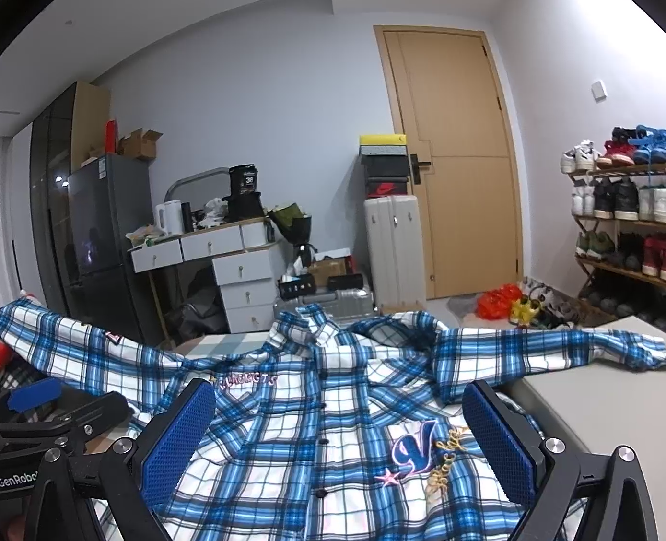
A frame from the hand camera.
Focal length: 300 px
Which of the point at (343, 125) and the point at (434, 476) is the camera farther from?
the point at (343, 125)
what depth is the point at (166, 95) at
175 centimeters
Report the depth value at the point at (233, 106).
178 centimeters
